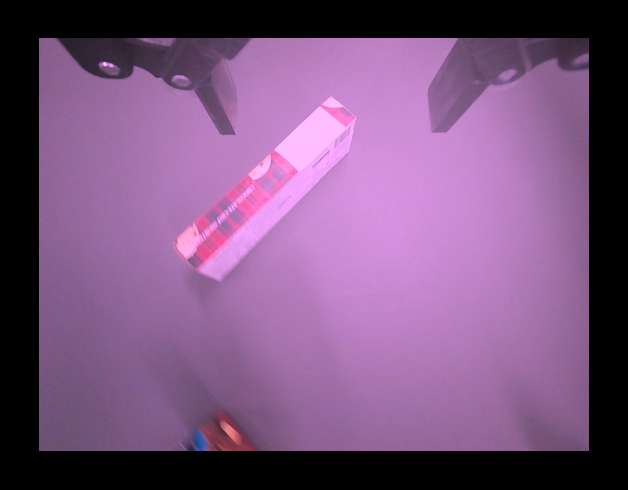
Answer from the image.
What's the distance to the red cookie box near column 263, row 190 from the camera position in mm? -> 335
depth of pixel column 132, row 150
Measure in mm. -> 460
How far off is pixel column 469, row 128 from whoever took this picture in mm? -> 453
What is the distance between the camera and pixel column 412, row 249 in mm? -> 418
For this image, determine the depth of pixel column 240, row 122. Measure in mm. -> 464
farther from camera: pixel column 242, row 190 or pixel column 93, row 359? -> pixel column 93, row 359
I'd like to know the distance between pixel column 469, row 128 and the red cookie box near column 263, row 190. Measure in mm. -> 307
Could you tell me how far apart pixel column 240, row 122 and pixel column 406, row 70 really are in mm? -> 250
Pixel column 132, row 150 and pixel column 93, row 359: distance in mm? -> 274
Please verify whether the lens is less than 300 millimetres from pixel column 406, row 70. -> no
